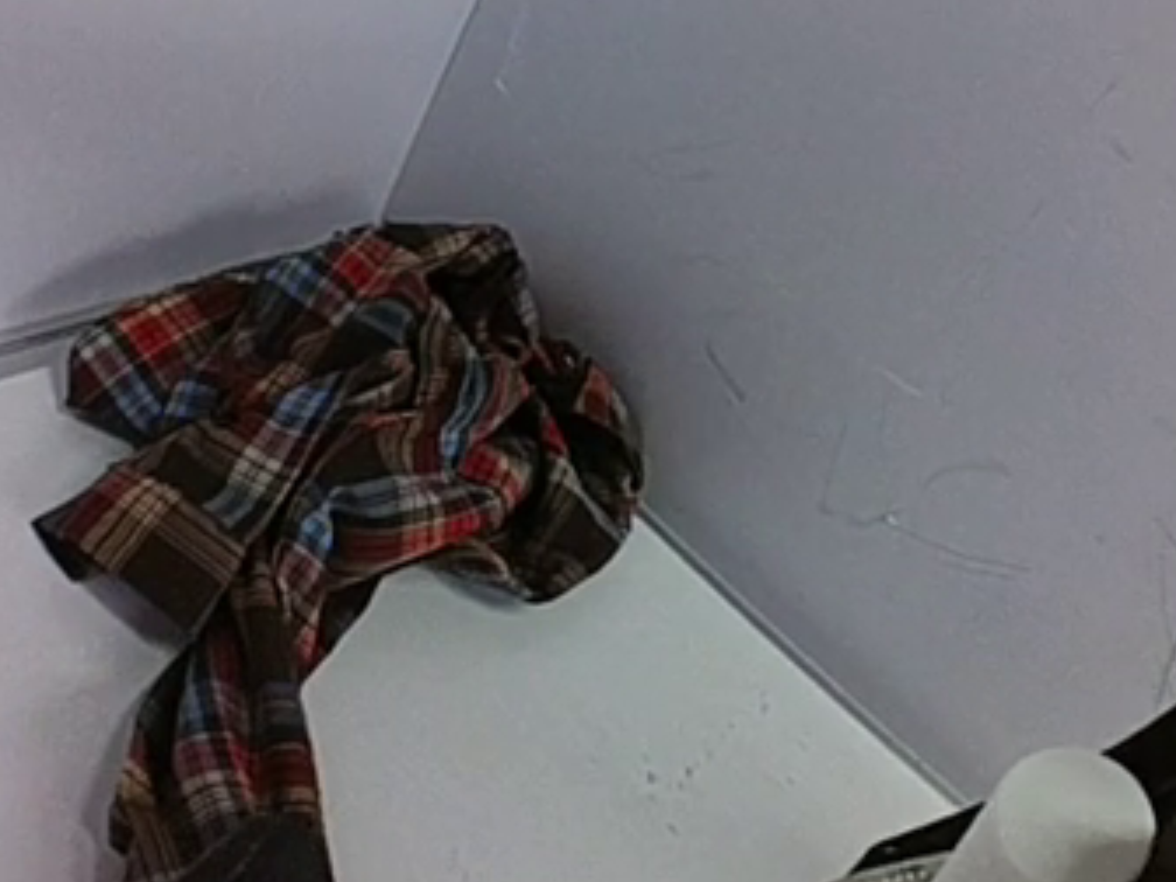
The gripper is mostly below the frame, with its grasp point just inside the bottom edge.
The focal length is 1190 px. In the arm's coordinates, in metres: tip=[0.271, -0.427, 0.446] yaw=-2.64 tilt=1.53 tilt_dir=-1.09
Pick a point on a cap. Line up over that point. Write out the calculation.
Cap: pixel (1034, 869)
Going straight down, the gripper lands: below the image
Error right in the image ≈ 0.021 m
Error up in the image ≈ 0.000 m
Image right, in the arm's axes = (cos(yaw), sin(yaw)) = (cos(-2.64), sin(-2.64)) = (-0.877, -0.481)
Image up, in the arm's axes = (-sin(yaw), cos(yaw)) = (0.481, -0.877)
Move = error right · image right + error up · image up = 0.021 · (-0.877, -0.481) + 0.000 · (0.481, -0.877) = (-0.018, -0.010) m
Goal = tip + move = (0.271, -0.427) + (-0.018, -0.010) = (0.253, -0.437) m
Length of the move = √((-0.018)² + (-0.010)²) = 0.021 m
Lined up to begin with (within 0.02 m)? 0.021 ≥ 0.02, so no
